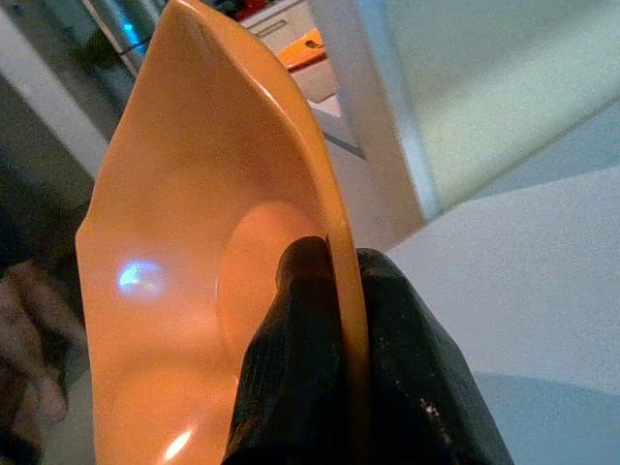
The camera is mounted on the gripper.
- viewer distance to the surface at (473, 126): 14 inches
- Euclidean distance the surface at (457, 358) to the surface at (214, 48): 3 inches
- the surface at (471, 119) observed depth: 14 inches
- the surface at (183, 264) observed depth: 7 inches
